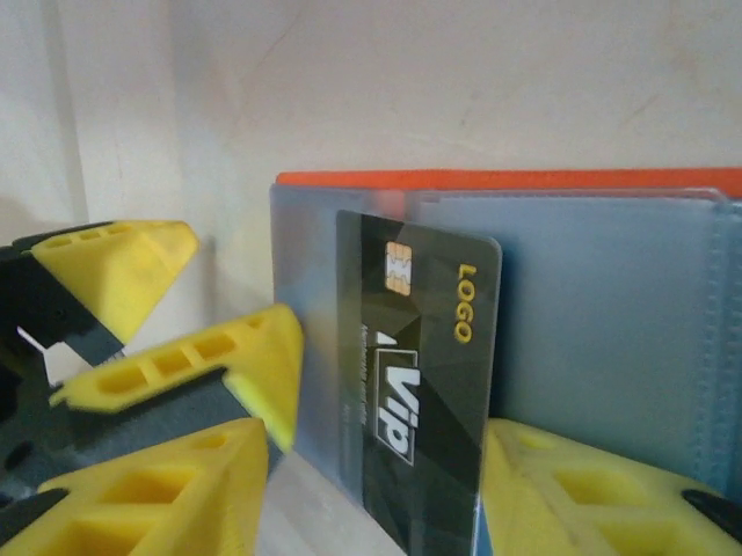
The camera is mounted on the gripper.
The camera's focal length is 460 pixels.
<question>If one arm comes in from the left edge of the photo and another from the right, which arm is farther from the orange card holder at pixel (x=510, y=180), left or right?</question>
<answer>left</answer>
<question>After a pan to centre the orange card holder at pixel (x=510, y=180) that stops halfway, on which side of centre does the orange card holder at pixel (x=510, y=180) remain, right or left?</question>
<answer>right</answer>
